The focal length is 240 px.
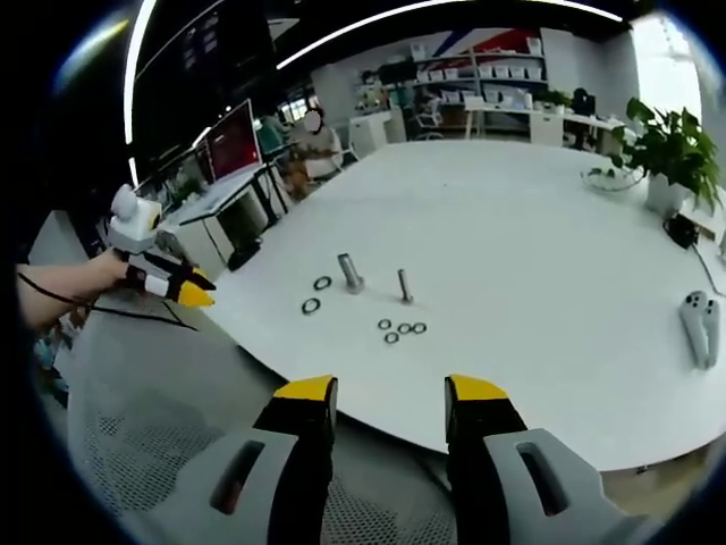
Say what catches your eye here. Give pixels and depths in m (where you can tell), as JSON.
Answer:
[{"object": "potted plant", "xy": [672, 143]}, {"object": "wider metal post", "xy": [349, 273], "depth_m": 0.369}, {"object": "white table", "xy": [545, 227], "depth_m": 0.393}, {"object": "controller", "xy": [702, 329]}, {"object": "mesh chair", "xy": [148, 433]}, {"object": "threaded stud", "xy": [403, 285], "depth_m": 0.328}]

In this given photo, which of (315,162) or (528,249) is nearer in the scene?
(528,249)

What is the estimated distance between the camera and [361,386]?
26.6cm

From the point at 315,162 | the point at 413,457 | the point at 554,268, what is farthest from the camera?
the point at 315,162

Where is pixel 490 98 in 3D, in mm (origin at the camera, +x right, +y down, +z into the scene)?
(2282, -3587, 3578)

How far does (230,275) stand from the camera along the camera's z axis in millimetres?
551

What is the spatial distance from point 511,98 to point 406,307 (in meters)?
3.450

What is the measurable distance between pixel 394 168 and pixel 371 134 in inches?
112.57

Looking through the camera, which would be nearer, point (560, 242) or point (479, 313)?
point (479, 313)

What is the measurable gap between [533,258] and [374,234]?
32.1 centimetres

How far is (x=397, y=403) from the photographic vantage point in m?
0.240

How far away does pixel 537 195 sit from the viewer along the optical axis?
0.485 metres

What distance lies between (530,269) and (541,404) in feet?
0.710

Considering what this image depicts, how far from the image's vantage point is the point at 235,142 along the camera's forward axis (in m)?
0.645

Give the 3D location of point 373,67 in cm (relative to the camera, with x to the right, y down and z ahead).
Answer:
(-11.2, -389.5, 332.5)

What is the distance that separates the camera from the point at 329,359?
306mm

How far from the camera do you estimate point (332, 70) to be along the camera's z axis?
11.772 feet

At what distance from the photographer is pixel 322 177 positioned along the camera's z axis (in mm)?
2375
